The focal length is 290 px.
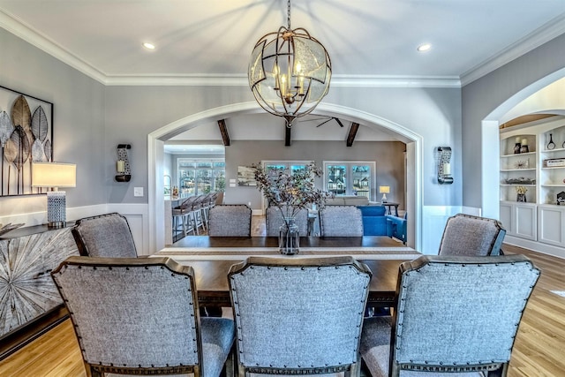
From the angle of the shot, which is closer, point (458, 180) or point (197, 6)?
point (197, 6)

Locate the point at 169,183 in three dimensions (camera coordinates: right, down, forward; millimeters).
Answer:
(-4458, -210, 11328)

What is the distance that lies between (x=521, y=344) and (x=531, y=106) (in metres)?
3.32

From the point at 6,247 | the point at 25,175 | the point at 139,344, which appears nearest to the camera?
the point at 139,344

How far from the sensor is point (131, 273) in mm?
1046

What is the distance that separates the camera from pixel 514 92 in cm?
316

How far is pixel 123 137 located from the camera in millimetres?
3984

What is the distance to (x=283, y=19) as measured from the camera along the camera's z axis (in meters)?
2.55

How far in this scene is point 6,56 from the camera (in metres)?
2.57

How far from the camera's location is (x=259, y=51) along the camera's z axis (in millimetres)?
2184

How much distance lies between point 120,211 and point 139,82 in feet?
5.91

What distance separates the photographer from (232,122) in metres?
9.30

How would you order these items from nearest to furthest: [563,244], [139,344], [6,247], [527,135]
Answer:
[139,344]
[6,247]
[563,244]
[527,135]

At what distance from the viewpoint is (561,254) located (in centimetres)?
465

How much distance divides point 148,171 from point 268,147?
6.43 m

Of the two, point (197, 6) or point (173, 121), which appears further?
point (173, 121)

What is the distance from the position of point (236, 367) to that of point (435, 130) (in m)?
3.81

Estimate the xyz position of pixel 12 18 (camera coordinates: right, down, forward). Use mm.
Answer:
(-2374, -1500, 2518)

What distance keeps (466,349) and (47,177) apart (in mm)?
3386

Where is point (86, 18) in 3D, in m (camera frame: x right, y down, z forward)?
(-1.73, -1.50, 2.52)

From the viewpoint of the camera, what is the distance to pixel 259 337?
1.15 m

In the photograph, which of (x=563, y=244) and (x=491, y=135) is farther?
(x=563, y=244)

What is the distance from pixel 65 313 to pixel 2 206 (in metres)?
1.18
